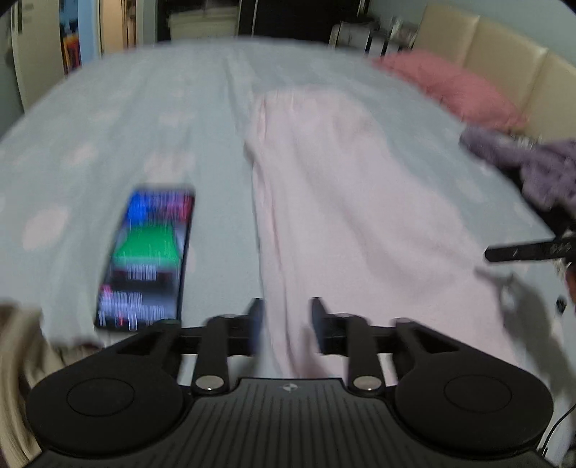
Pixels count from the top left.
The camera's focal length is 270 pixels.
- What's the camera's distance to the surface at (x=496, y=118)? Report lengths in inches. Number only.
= 30.2
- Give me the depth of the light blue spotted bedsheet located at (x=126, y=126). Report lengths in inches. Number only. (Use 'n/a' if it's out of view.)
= 15.0
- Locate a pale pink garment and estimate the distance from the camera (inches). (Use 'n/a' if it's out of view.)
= (x=342, y=202), 12.7 inches
